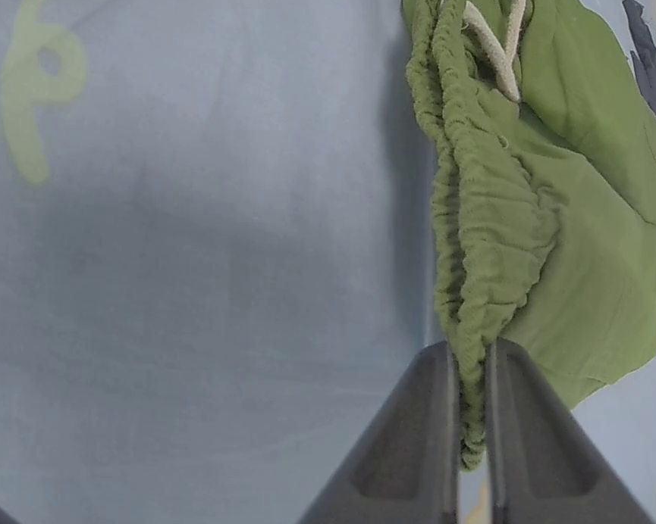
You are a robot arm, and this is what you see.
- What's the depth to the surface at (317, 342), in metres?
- Close to 0.124 m.
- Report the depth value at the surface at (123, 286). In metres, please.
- Somewhere near 0.097 m.
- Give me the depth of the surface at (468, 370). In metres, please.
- 0.089 m, roughly.
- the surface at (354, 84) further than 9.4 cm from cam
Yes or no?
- Yes.
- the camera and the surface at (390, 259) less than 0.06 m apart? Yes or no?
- No.
